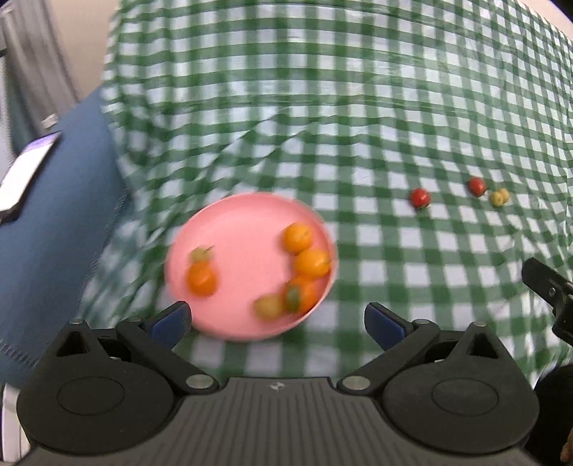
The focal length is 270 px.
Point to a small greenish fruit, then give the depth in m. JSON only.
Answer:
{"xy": [201, 253], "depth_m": 0.311}

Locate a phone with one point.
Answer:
(24, 176)

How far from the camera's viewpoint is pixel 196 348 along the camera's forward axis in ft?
0.876

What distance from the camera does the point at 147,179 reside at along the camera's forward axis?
0.418m

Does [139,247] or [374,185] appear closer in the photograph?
[139,247]

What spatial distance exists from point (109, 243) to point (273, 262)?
0.241 m

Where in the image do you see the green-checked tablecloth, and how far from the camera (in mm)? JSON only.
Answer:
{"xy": [358, 125], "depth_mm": 473}

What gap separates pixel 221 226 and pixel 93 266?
0.190m

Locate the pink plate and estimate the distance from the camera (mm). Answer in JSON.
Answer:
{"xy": [236, 229], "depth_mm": 353}

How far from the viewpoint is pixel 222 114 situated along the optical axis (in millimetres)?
492

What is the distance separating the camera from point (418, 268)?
314 millimetres

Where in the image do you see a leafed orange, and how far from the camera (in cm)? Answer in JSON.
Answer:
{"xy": [302, 294], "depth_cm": 26.4}

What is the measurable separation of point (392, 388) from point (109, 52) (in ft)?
2.084

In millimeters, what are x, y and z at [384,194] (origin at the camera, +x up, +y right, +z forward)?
(72, 165, 395)

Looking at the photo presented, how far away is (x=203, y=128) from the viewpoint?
48.1 centimetres

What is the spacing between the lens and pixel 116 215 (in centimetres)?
35.4

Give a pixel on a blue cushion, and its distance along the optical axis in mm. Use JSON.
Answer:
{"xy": [53, 233], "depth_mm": 226}

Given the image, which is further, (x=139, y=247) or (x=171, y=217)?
(x=171, y=217)

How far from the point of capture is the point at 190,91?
465mm

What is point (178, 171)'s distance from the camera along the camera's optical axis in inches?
16.88

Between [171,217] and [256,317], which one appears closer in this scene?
[256,317]

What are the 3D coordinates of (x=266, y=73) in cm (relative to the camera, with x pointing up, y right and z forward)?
(34.4, -2.7, 47.6)

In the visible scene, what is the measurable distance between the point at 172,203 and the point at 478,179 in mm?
533
